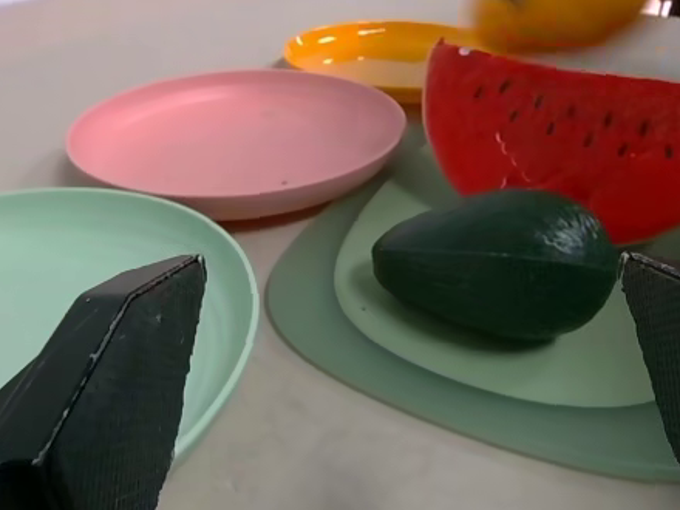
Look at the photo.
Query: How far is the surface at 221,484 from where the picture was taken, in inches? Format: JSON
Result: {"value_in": 7.1}
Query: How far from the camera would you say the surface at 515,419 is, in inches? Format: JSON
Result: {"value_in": 7.7}
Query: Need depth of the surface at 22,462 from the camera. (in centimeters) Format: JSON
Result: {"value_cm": 5.8}
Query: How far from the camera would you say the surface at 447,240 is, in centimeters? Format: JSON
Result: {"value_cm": 21.1}
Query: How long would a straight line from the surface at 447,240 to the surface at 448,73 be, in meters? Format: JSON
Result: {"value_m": 0.115}
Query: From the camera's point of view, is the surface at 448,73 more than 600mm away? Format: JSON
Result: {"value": false}
